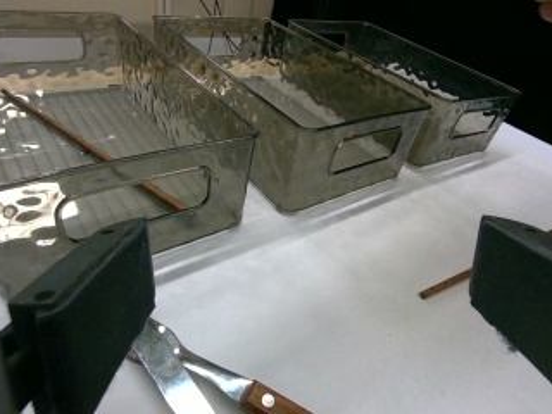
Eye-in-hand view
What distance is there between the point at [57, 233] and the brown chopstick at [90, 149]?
~147 millimeters

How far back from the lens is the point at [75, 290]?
About 62 millimeters.

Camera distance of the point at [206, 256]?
249 millimeters or so.

